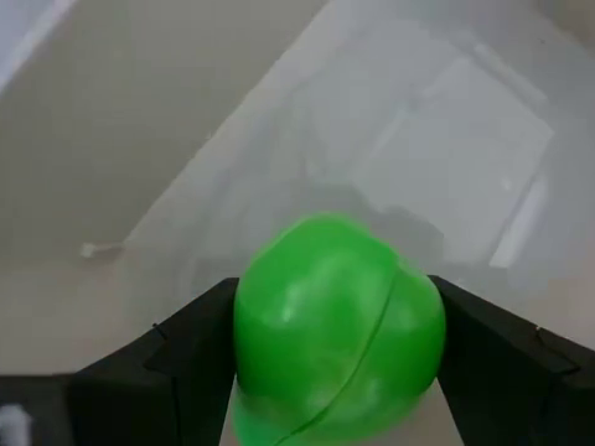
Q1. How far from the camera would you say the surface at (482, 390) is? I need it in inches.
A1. 3.0 in

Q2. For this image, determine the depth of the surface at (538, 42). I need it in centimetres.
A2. 13.7 cm

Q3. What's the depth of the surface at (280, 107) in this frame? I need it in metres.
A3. 0.145 m

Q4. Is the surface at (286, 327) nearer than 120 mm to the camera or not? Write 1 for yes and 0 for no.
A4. 1

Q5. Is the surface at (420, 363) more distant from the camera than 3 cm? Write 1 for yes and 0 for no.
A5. 1

